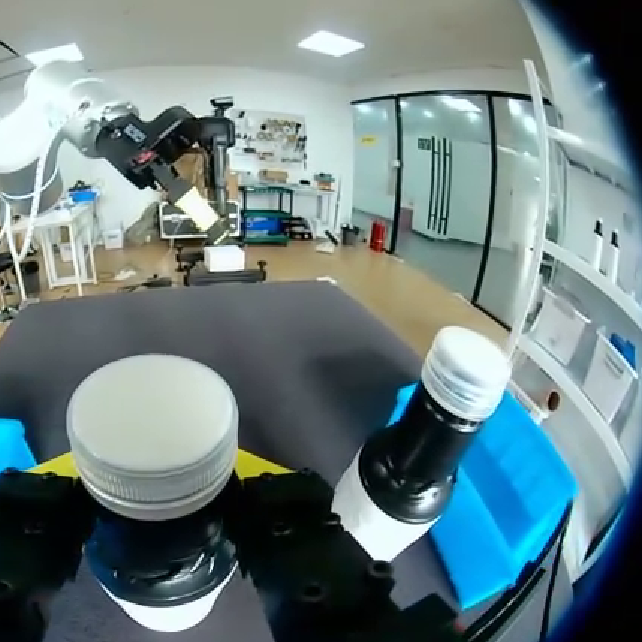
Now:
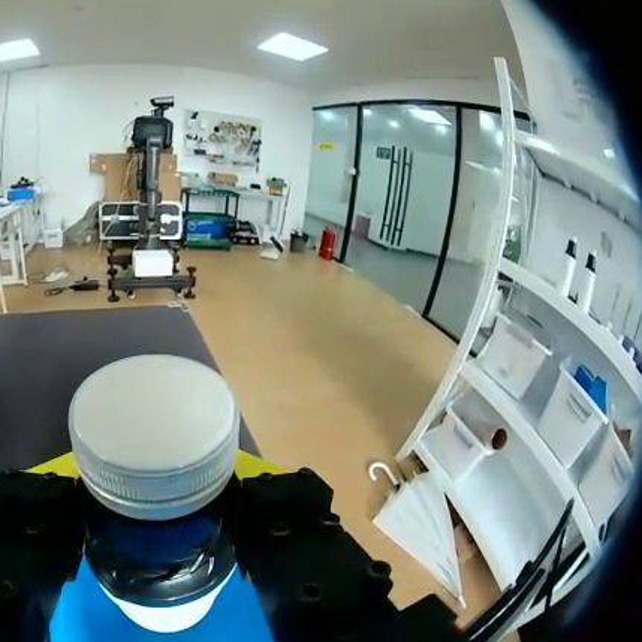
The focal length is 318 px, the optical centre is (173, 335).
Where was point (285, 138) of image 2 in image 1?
[328, 133]
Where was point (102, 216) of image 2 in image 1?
[162, 216]
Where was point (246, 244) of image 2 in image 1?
[300, 239]
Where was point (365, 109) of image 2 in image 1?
[402, 101]
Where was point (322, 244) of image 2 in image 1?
[372, 237]
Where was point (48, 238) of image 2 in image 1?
[108, 239]
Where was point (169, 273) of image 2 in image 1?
[241, 267]
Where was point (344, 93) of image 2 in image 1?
[381, 86]
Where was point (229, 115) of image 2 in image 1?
[274, 113]
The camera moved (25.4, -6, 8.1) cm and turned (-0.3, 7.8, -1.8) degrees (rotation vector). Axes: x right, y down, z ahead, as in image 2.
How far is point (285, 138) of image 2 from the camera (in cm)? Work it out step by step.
Match in image 1: (328, 133)
Lens distortion: too large to triangulate
Depth ≈ 368.9 cm
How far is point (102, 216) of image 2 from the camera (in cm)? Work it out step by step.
Match in image 1: (162, 216)
Lens distortion: too large to triangulate
Depth ≈ 325.8 cm
